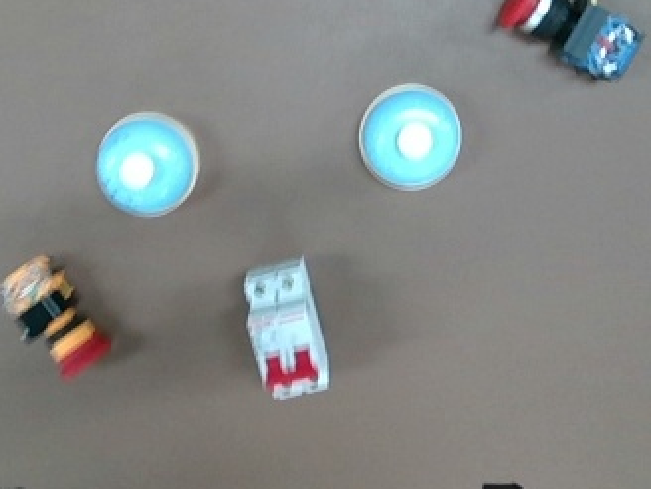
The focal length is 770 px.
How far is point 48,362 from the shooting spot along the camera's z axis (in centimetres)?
52.6

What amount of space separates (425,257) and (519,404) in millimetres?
122

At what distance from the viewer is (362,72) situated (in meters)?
0.483

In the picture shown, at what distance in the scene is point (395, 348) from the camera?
521mm

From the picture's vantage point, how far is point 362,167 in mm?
496

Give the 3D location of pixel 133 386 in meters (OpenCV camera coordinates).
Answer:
(-0.132, 0.098, 0.529)

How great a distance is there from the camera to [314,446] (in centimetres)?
53.7

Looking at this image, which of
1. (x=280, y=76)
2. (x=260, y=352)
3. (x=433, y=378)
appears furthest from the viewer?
(x=433, y=378)

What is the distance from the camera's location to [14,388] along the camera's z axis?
530 mm

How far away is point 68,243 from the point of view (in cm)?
50.8

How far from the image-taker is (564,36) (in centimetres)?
45.4

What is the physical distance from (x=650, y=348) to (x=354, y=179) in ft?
0.749

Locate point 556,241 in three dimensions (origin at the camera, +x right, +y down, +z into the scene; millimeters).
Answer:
(150, -2, 504)

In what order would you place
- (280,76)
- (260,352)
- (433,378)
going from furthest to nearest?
1. (433,378)
2. (280,76)
3. (260,352)

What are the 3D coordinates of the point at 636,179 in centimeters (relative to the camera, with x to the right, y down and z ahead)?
(19.9, -4.2, 49.5)

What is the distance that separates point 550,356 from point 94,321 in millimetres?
309

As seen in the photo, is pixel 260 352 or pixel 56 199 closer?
pixel 260 352

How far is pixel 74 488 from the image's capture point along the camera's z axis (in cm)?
54.5

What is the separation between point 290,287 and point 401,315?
0.087 meters

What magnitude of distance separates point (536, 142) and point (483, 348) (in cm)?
14.1

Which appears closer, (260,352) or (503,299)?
(260,352)

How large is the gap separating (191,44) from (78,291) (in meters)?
0.181

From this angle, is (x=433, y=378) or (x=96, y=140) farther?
(x=433, y=378)
